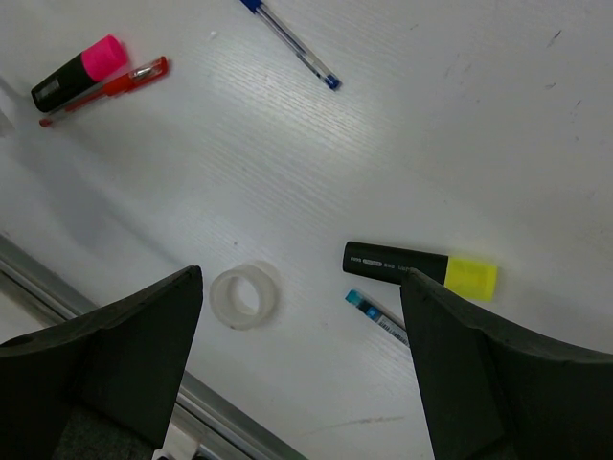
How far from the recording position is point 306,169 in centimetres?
29.0

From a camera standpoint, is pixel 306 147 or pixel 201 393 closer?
pixel 306 147

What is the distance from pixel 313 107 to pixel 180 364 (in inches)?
8.33

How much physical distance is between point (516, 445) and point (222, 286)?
27.3 centimetres

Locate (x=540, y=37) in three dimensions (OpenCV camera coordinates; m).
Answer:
(0.143, -0.120, 0.235)

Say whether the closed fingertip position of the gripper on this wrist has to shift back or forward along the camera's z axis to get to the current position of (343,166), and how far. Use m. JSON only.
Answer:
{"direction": "forward", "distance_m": 0.133}

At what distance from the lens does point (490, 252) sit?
0.261 m

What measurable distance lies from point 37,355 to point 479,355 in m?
0.083

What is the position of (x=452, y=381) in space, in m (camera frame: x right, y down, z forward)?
(0.034, 0.039, 0.093)

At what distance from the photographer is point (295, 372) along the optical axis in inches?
12.54

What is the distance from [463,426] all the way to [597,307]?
222 mm

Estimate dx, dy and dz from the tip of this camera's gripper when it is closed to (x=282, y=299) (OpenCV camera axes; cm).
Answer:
(-2.1, 4.1, 16.3)

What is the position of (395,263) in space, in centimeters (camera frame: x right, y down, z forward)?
(5.7, 2.5, 26.8)

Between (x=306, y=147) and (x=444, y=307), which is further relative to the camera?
(x=306, y=147)

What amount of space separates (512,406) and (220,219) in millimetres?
281

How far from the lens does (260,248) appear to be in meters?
0.311

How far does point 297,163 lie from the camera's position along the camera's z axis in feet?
0.957

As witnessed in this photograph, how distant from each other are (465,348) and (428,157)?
7.88 inches

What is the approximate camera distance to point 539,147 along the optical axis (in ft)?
0.798

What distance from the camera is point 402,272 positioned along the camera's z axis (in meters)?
0.266

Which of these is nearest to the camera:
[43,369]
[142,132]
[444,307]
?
[43,369]

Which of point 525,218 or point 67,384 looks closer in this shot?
point 67,384

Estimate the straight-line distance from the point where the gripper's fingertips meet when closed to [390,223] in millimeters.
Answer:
144

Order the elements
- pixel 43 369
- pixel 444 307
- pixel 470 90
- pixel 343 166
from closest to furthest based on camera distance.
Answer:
pixel 43 369, pixel 444 307, pixel 470 90, pixel 343 166

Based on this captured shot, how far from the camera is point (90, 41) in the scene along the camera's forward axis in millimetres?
330

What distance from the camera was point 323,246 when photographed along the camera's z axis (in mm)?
295

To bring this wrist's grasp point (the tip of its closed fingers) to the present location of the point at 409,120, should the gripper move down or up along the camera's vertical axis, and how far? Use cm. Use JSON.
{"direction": "up", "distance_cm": 9.4}
